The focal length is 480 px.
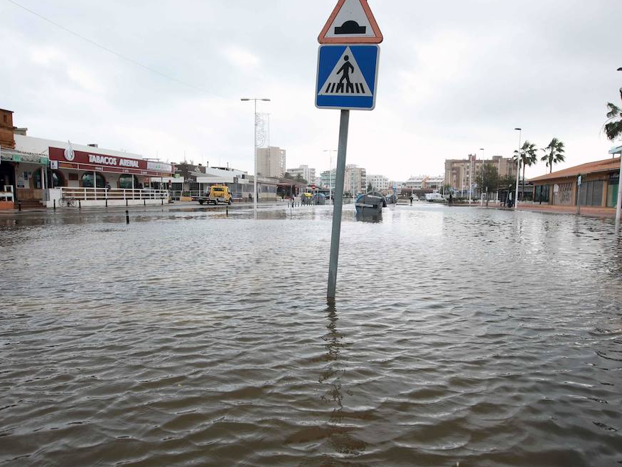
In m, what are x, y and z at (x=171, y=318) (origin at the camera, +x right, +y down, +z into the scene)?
(-1.65, 1.01, 5.62)

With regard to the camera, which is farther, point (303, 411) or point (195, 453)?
point (303, 411)

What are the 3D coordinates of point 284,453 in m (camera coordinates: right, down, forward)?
(-0.15, 1.26, 2.70)

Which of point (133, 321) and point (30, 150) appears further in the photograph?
point (30, 150)

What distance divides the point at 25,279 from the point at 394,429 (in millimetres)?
7328

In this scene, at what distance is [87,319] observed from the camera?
553cm

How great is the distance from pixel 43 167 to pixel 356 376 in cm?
4417

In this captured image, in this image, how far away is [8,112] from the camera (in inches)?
1491

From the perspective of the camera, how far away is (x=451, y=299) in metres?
6.70

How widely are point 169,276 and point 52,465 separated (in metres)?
5.97

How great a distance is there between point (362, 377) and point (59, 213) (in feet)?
108

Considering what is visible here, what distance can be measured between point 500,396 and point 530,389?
297mm

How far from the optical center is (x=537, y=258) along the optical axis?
435 inches

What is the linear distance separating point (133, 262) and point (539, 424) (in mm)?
8837

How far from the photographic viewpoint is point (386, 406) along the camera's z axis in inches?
130

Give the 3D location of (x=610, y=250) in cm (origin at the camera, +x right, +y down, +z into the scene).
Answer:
(799, 48, 1254)

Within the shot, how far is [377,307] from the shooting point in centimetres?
620

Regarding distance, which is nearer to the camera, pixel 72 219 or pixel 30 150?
pixel 72 219

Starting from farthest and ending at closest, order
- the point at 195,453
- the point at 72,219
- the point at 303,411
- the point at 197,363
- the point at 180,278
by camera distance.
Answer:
the point at 72,219 > the point at 180,278 > the point at 197,363 > the point at 303,411 > the point at 195,453

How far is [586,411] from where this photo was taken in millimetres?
3202

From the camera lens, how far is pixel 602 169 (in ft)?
156

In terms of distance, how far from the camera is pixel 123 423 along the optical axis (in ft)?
10.0

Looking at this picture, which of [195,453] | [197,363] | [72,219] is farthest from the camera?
[72,219]
